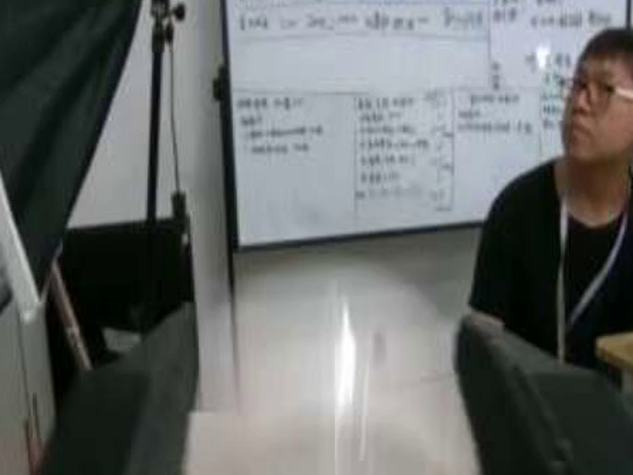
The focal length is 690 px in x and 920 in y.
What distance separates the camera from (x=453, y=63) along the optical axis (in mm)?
2556

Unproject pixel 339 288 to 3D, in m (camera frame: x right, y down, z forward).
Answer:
(0.088, 0.155, 2.730)

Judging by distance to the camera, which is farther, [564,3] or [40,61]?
[564,3]

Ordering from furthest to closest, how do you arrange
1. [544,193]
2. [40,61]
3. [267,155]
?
[267,155]
[544,193]
[40,61]

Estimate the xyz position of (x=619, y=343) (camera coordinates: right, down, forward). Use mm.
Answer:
(668, 180, 1561)

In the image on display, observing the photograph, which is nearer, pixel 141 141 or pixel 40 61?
pixel 40 61

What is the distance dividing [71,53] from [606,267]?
4.086 ft

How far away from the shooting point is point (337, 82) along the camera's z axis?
2.475m

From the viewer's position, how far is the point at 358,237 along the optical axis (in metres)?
2.559

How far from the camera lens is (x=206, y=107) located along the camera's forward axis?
99.94 inches

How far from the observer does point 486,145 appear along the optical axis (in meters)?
2.619

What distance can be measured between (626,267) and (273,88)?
1239 millimetres

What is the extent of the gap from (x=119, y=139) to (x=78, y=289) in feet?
1.470

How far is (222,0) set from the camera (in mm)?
2377

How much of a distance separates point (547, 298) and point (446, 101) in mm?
998

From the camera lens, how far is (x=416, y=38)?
2.520m

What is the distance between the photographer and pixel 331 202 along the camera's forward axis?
8.212ft

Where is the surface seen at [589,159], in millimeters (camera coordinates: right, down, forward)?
(608, -126, 1606)

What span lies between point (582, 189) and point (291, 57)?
1.119m

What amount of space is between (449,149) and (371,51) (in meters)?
0.394

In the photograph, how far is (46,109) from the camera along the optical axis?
1108 millimetres

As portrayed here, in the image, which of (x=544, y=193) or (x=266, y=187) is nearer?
(x=544, y=193)

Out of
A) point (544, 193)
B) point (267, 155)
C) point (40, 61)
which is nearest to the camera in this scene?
point (40, 61)
